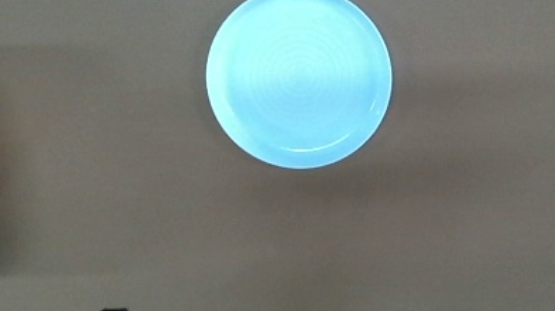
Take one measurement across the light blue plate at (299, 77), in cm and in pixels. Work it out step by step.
True span ≈ 18.5 cm
Edge pixels: (207, 77), (392, 77)
Apparent span = 392 − 207 = 185 px
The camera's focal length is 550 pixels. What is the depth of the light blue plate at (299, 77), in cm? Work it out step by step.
Depth = focal length × true span / apparent span = 550 × 18.5 / 185 = 55.0 cm
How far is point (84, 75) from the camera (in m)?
0.566
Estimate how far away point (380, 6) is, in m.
0.548
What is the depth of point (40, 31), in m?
0.555
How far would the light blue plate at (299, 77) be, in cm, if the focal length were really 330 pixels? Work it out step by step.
Depth = focal length × true span / apparent span = 330 × 18.5 / 185 = 33.0 cm
